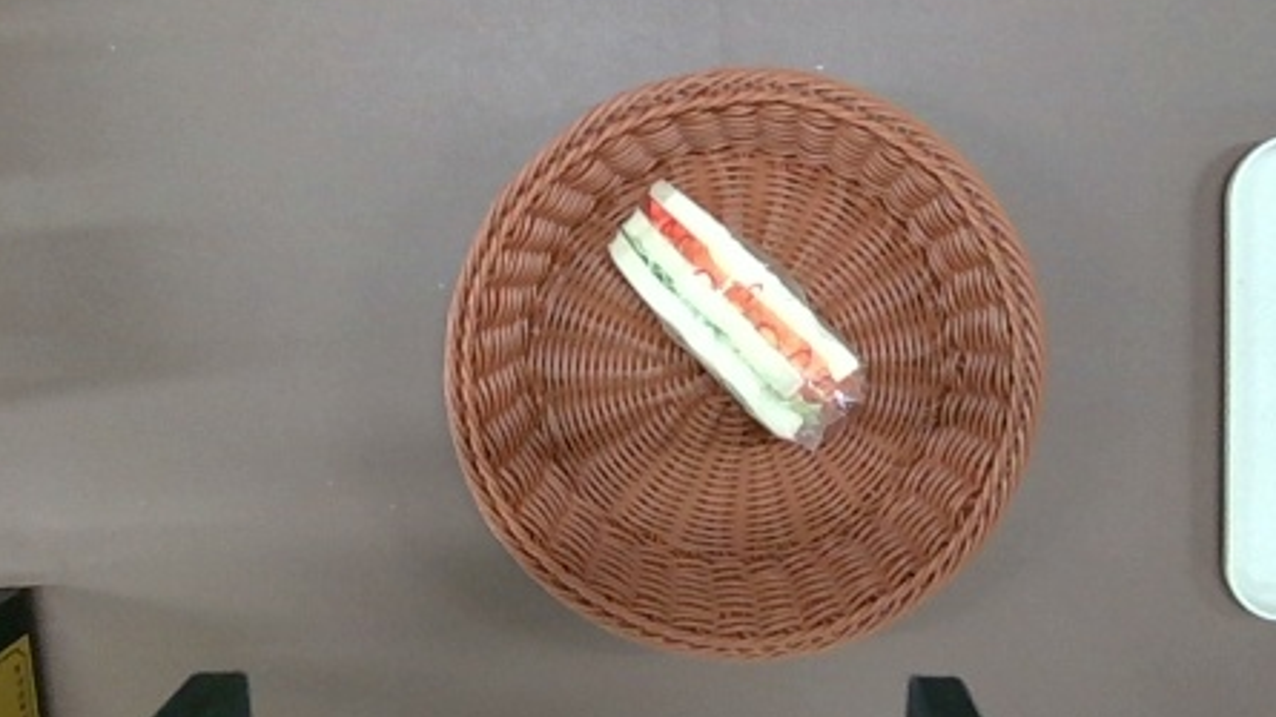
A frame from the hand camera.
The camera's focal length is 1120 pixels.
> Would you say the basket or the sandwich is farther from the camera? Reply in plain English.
The farther one is the basket.
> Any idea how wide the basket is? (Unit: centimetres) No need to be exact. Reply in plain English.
Probably around 29 cm.
